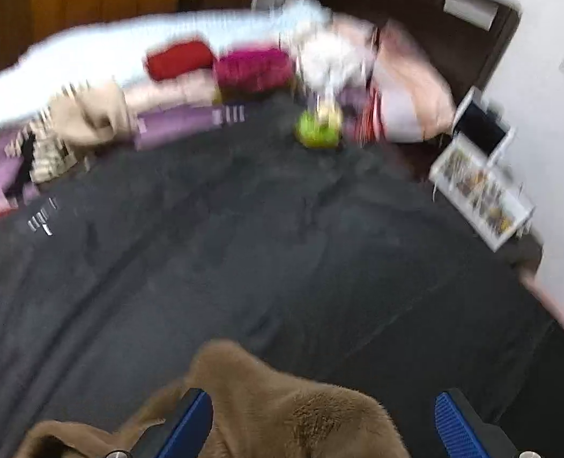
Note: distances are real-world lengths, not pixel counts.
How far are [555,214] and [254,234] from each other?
93.3 cm

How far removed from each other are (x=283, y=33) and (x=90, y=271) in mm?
1484

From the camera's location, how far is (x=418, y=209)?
1.538 feet

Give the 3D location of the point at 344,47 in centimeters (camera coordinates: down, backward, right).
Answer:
(-80.8, -127.8, 23.9)

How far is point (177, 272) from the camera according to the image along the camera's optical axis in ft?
1.112

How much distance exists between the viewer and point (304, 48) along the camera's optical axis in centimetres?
131.2

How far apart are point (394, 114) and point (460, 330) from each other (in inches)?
33.88

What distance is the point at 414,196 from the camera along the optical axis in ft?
1.610

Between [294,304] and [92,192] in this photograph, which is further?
[92,192]

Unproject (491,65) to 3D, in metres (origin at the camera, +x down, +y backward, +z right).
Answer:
(-0.620, -0.885, 0.680)

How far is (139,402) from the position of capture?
24.0cm

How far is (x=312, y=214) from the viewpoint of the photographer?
427mm

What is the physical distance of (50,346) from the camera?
25.9 centimetres

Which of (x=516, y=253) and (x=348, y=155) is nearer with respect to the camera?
(x=348, y=155)

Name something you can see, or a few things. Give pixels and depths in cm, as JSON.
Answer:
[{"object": "tablet", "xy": [479, 122], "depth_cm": 83.2}, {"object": "bedspread", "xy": [264, 273], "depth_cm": 35.1}]

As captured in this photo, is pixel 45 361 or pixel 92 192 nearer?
pixel 45 361

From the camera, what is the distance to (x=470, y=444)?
6.4 cm

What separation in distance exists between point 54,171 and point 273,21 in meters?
1.318
